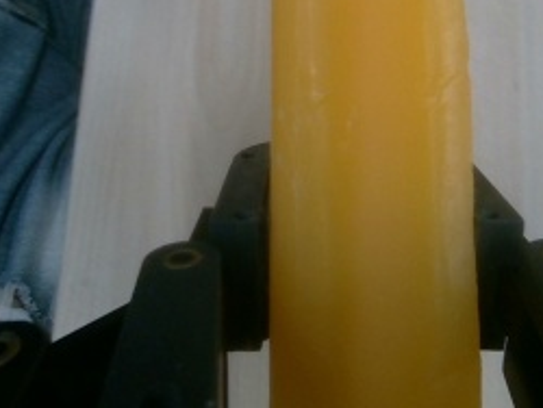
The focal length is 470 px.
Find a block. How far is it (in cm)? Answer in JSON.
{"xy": [368, 148], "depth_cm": 7.3}
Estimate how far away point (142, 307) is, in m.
0.060
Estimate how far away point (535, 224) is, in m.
0.192
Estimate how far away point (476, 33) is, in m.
0.202
